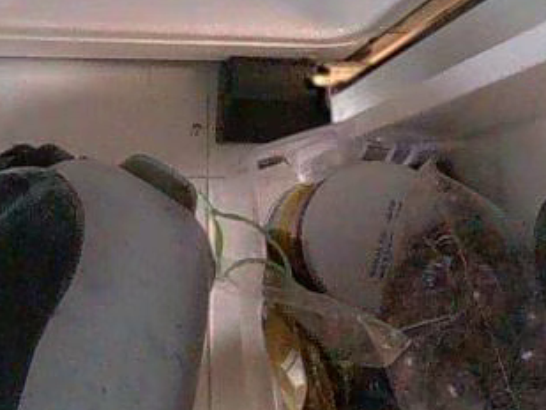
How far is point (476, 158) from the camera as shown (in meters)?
0.378

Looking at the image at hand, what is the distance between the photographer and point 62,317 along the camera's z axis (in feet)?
0.360

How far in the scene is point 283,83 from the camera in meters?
0.528

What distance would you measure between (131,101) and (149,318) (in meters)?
0.436

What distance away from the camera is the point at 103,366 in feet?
0.358

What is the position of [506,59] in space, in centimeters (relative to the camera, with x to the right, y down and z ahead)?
(8.2, -5.2, 25.2)

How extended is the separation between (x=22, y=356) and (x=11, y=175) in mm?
23

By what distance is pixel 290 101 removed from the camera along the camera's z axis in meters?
0.531

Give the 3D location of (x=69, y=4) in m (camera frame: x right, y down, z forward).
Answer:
(-0.130, -0.128, 0.446)

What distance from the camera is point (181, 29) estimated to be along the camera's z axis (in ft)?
1.530

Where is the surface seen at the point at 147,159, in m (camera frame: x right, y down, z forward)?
(-0.030, -0.011, 0.168)

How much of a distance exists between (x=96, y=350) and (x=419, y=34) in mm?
347

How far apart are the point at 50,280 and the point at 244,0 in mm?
402

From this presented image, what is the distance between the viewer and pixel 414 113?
346mm

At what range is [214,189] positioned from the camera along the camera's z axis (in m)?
0.556

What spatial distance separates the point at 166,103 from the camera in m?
0.543
